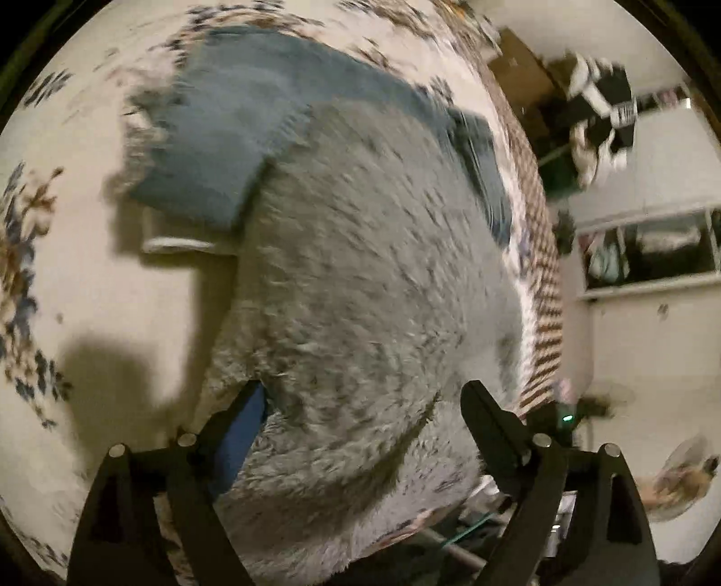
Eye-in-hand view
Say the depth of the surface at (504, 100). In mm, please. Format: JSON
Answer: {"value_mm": 458}
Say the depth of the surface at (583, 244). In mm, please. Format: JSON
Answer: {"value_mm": 1712}
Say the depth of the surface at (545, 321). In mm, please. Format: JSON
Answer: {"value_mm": 388}
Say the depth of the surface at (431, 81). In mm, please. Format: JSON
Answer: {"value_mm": 312}
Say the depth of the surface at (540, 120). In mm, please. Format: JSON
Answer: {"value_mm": 1158}
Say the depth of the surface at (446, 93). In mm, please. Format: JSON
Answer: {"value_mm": 321}
